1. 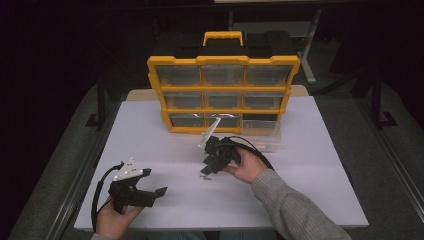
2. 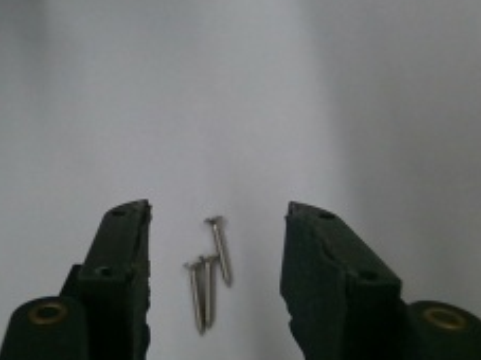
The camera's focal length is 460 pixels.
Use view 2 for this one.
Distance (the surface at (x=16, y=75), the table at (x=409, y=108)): 0.159 m
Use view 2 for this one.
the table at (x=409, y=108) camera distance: 0.183 m
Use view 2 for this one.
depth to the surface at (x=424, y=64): 0.189 m
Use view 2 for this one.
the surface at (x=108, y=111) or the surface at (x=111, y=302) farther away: the surface at (x=108, y=111)
